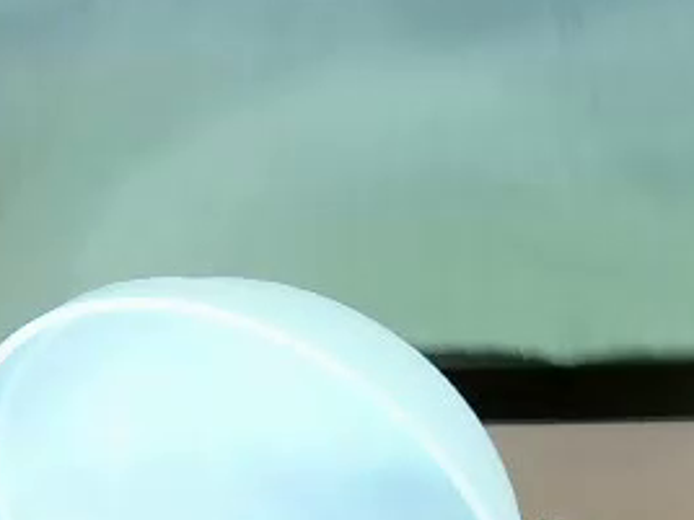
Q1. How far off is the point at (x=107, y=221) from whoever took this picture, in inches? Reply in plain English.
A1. The point at (x=107, y=221) has a depth from the camera of 15.8 in.

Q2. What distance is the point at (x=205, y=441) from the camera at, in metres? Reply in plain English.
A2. The distance between the lens and the point at (x=205, y=441) is 0.175 m.

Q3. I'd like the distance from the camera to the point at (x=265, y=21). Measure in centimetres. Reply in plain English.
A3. From the viewpoint of this photo, the point at (x=265, y=21) is 40.4 cm away.

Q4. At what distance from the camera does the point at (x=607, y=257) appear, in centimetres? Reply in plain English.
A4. The distance from the camera to the point at (x=607, y=257) is 33.5 cm.

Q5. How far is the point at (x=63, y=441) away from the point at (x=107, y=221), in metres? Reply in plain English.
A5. The distance separating the point at (x=63, y=441) and the point at (x=107, y=221) is roughly 0.237 m.

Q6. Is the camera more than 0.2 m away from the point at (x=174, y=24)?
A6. yes

